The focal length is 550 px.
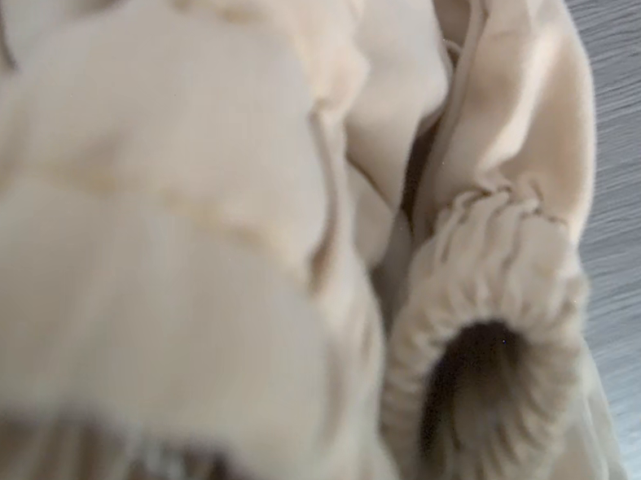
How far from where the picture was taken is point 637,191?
0.288 metres

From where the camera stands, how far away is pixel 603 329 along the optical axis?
29.4 cm

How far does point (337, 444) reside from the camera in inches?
2.30

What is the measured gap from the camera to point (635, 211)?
0.948ft

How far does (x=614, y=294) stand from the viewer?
293 mm
